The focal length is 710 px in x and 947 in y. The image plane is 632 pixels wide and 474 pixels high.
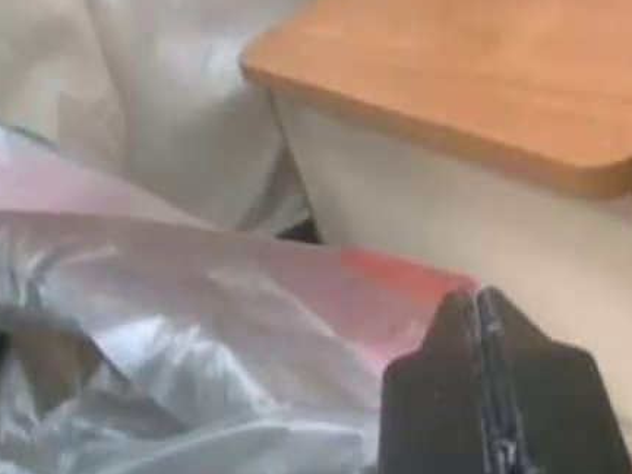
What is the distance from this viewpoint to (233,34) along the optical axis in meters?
0.670

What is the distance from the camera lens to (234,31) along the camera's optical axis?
66.9 cm

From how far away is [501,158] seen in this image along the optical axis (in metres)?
0.329

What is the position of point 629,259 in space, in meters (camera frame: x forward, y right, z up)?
(0.303, 0.141, -0.007)

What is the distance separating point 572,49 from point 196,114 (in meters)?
0.379

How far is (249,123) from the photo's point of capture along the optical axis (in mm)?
674

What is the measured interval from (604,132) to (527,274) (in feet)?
0.321

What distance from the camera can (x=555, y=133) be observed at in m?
0.311

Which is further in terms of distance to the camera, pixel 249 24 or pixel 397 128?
pixel 249 24

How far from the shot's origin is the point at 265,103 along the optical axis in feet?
2.212

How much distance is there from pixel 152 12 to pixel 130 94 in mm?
60

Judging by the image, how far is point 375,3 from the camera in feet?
1.769

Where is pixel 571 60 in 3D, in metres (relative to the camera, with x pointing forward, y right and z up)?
(0.350, 0.129, 0.067)

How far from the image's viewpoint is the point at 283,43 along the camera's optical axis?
22.63 inches

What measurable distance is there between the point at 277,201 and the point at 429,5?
25.2 centimetres

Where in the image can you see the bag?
[147, 385]

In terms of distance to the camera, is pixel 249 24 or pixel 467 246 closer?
pixel 467 246
